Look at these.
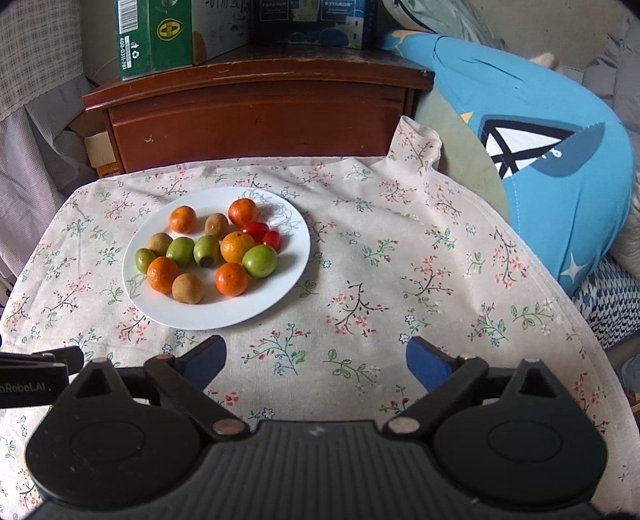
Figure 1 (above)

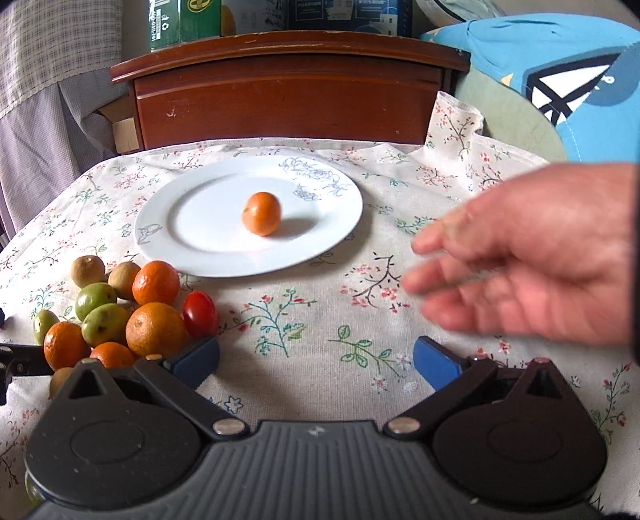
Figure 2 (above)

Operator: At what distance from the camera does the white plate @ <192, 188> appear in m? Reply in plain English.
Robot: 0.285 m or so.
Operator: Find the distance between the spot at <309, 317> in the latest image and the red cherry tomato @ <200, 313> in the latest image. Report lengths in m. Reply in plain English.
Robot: It's about 0.062 m.
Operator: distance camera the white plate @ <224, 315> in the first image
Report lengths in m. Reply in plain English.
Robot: It's 0.244 m away.
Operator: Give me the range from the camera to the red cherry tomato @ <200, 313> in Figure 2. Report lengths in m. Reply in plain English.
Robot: That's 0.153 m.
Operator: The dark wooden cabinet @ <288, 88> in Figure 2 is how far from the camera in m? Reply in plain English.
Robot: The camera is 0.328 m from the dark wooden cabinet @ <288, 88> in Figure 2.
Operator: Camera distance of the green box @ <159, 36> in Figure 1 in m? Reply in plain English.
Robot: I'd say 0.241 m.
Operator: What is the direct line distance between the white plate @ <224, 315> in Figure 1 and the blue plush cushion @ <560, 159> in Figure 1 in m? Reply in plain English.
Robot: Looks like 0.301 m.
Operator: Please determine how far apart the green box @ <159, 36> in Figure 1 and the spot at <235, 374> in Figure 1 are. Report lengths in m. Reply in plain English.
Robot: roughly 0.390 m
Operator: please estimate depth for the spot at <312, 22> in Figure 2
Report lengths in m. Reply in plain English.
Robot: It's about 0.441 m away.
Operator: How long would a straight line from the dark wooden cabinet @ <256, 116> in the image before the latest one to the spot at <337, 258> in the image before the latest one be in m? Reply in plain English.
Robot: It's about 0.230 m.
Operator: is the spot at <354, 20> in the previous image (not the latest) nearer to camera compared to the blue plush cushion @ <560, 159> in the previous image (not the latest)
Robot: Nope.
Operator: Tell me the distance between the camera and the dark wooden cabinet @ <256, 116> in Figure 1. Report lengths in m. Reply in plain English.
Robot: It's 0.361 m away.
